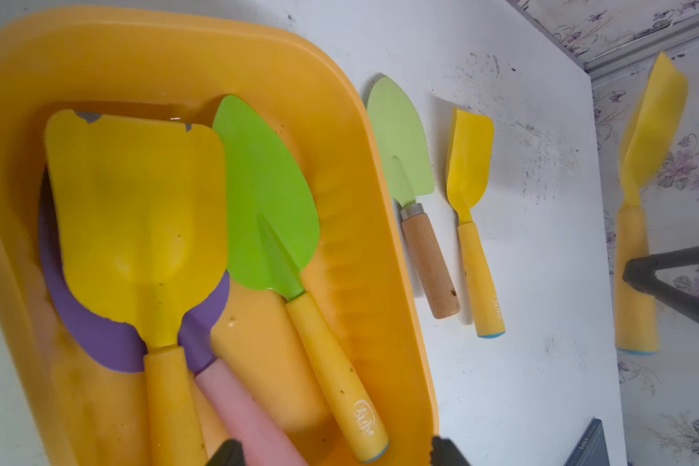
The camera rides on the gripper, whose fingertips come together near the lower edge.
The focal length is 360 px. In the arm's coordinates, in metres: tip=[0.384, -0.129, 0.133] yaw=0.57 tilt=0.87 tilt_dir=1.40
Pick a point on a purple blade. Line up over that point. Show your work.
Purple blade: at (111, 343)
Going straight down, the gripper lands at: (212, 387)
Error right in the image ≈ -0.043 m
Error up in the image ≈ 0.023 m
Image right, in the arm's axes = (cos(yaw), sin(yaw)) = (cos(0.57), sin(0.57)) = (0.842, 0.540)
Image up, in the arm's axes = (-sin(yaw), cos(yaw)) = (-0.540, 0.842)
Move = error right × image right + error up × image up = -0.043 × (0.842, 0.540) + 0.023 × (-0.540, 0.842) = (-0.049, -0.004) m
Target = tip + move = (0.384, -0.129) + (-0.049, -0.004) = (0.335, -0.133) m
Length of the move = √((-0.049)² + (-0.004)²) = 0.049 m
Already lined up (within 0.02 m)? 0.049 ≥ 0.02, so no
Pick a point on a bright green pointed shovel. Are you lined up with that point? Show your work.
Bright green pointed shovel: at (269, 200)
Going straight down, the gripper lands at: (212, 387)
Error right in the image ≈ 0.033 m
Error up in the image ≈ 0.098 m
Image right, in the arm's axes = (cos(yaw), sin(yaw)) = (cos(0.57), sin(0.57)) = (0.842, 0.540)
Image up, in the arm's axes = (-sin(yaw), cos(yaw)) = (-0.540, 0.842)
Move = error right × image right + error up × image up = 0.033 × (0.842, 0.540) + 0.098 × (-0.540, 0.842) = (-0.025, 0.100) m
Target = tip + move = (0.384, -0.129) + (-0.025, 0.100) = (0.359, -0.029) m
Length of the move = √((-0.025)² + 0.100²) = 0.103 m
Lined up (within 0.02 m)? 0.103 ≥ 0.02, so no
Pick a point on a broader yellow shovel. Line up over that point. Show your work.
Broader yellow shovel: at (135, 173)
Going straight down, the gripper lands at: (212, 387)
Error right in the image ≈ -0.039 m
Error up in the image ≈ 0.094 m
Image right, in the arm's axes = (cos(yaw), sin(yaw)) = (cos(0.57), sin(0.57)) = (0.842, 0.540)
Image up, in the arm's axes = (-sin(yaw), cos(yaw)) = (-0.540, 0.842)
Move = error right × image right + error up × image up = -0.039 × (0.842, 0.540) + 0.094 × (-0.540, 0.842) = (-0.084, 0.058) m
Target = tip + move = (0.384, -0.129) + (-0.084, 0.058) = (0.300, -0.071) m
Length of the move = √((-0.084)² + 0.058²) = 0.102 m
Already lined up (within 0.02 m)? 0.102 ≥ 0.02, so no
